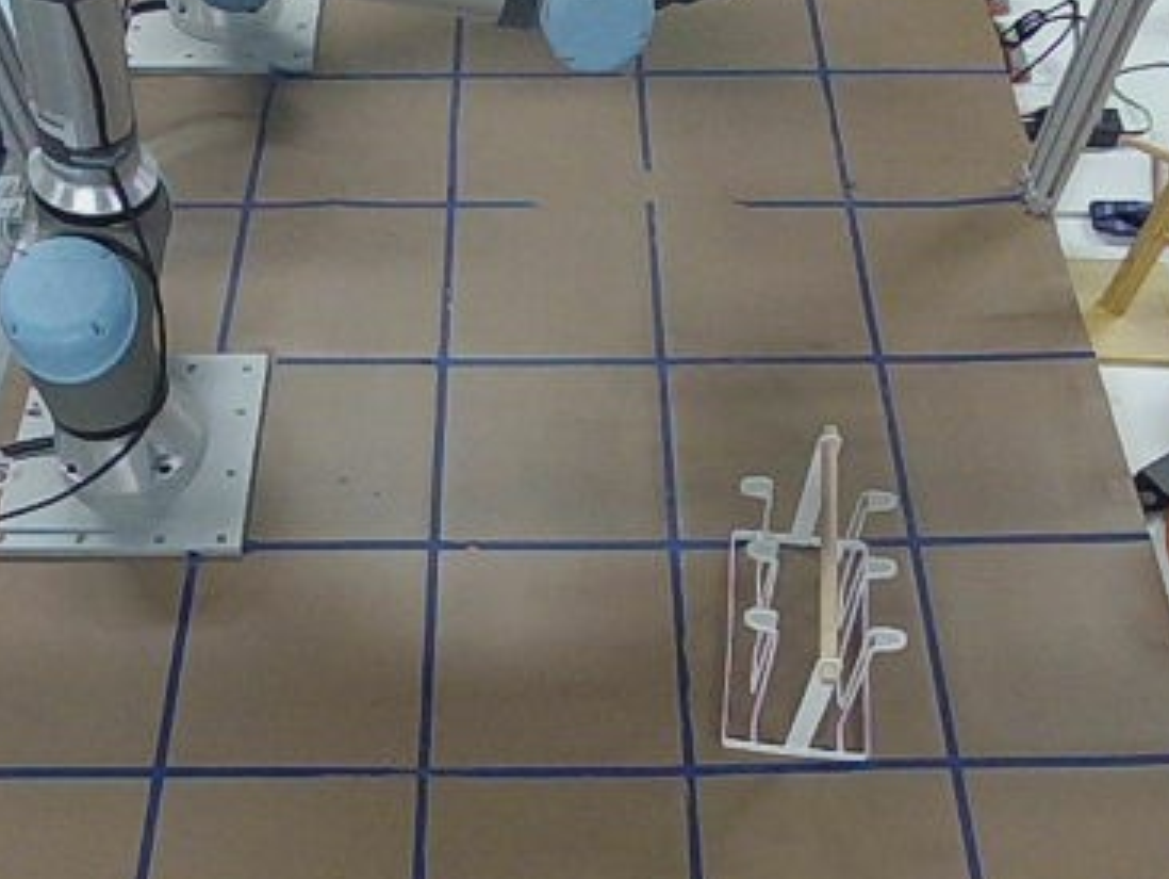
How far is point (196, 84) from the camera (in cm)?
152.5
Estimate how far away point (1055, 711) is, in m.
1.085
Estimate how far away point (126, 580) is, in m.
1.163
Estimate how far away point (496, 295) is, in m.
1.346
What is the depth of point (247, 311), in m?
1.335
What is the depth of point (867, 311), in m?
1.329
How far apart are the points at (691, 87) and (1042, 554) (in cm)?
76.8
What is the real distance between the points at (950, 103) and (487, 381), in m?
0.735
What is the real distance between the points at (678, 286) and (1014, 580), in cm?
49.8
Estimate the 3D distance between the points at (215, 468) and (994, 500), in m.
0.798
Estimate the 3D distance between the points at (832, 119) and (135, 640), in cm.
106.0
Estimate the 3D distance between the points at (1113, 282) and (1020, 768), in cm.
68.4
